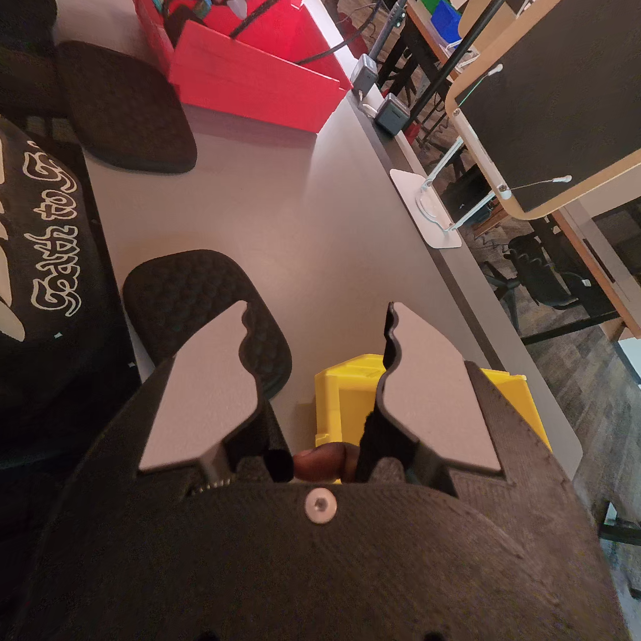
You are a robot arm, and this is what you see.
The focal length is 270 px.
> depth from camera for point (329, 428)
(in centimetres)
26.0 cm from the camera.
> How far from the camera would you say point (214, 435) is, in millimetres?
Around 66 mm.
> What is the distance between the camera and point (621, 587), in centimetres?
Somewhere near 163.1 cm.
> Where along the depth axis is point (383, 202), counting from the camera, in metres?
Close to 0.576 m.
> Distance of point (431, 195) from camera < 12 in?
no
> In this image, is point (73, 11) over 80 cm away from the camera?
no
